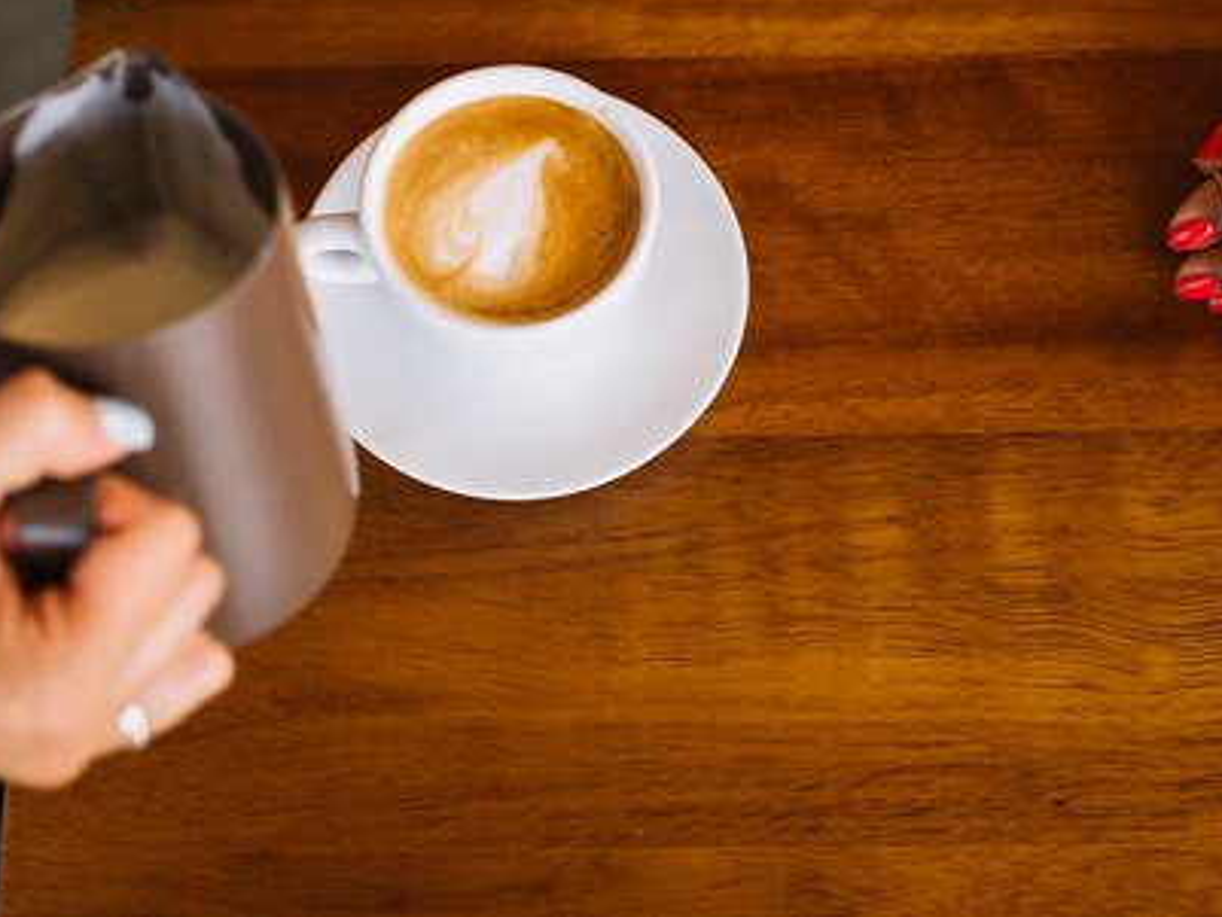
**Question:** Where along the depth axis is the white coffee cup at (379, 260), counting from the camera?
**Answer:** 31.2 in

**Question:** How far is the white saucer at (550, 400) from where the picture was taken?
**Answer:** 32.1 in

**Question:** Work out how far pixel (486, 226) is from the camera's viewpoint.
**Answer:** 32.1 in

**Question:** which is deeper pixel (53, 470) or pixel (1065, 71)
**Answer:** pixel (1065, 71)

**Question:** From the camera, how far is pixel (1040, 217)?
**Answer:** 33.3 in

